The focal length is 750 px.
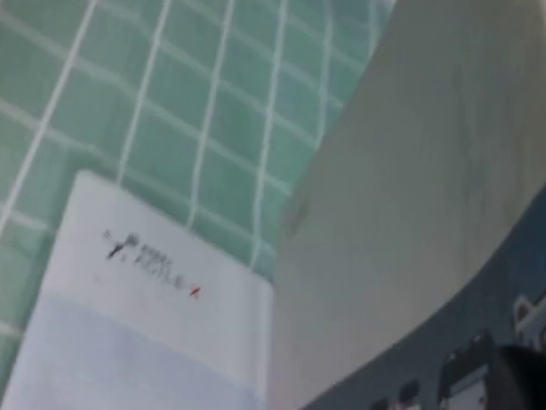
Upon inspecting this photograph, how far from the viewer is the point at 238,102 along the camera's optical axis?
0.478m

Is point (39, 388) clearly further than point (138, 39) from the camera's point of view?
No

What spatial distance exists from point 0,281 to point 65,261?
27 mm

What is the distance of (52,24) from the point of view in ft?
1.312

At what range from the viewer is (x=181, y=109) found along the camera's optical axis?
438mm

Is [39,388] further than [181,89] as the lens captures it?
No

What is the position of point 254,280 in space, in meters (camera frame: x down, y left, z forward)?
(0.040, 0.010, 0.398)

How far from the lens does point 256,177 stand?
456mm

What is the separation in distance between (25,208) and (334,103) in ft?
0.911

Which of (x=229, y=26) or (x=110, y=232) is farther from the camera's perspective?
(x=229, y=26)

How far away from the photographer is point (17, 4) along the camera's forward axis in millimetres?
390

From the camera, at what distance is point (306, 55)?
1.825 ft

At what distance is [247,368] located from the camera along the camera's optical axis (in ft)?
1.195

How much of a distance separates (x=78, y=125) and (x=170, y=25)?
0.115 meters

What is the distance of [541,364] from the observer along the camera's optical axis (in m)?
0.106

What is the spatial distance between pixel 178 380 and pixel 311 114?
0.826ft

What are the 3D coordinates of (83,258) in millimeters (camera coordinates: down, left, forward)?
(24, 84, 328)

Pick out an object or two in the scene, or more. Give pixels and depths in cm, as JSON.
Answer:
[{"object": "flat cover", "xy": [119, 357], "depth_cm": 31.5}]
